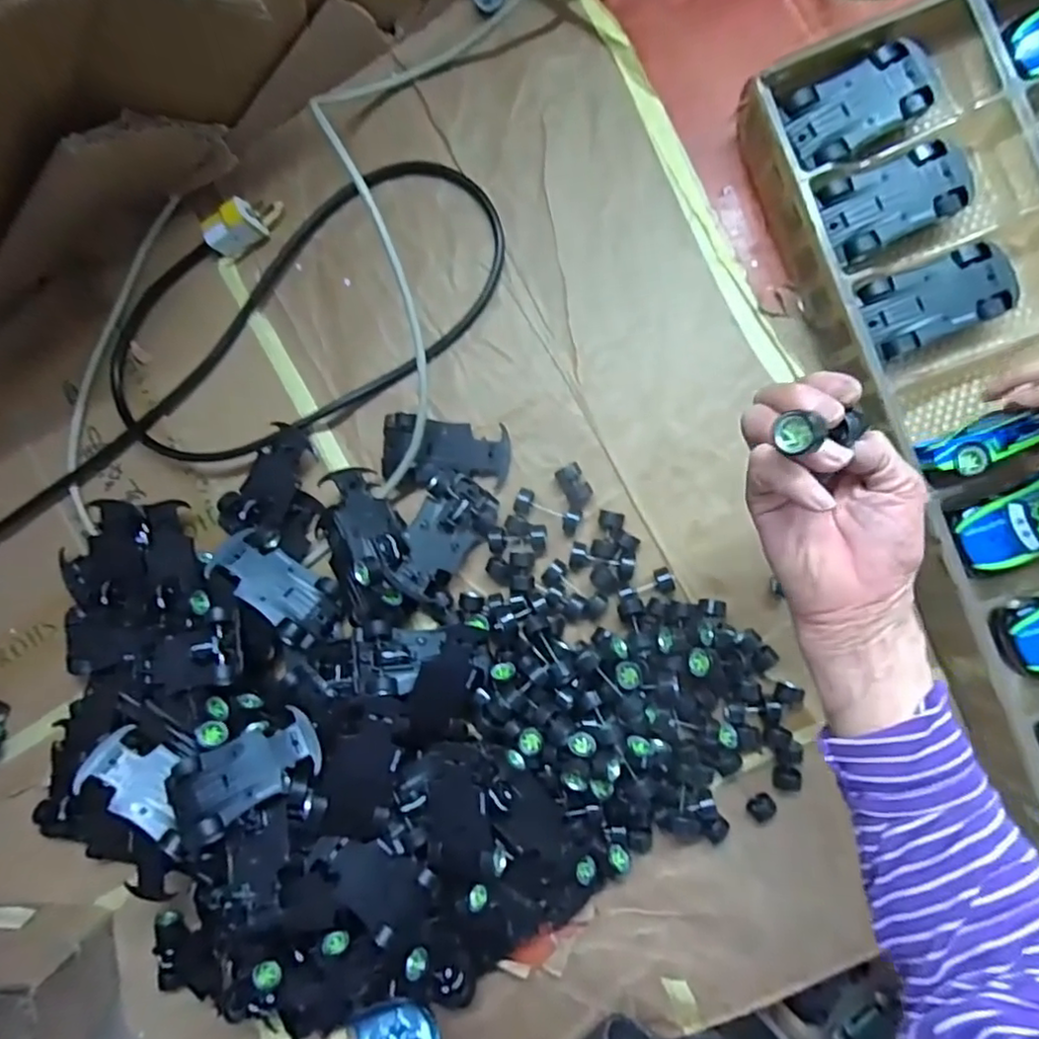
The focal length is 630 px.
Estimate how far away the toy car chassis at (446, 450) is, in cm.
52.0
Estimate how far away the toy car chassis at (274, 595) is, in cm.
51.1
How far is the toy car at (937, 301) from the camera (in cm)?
45.9
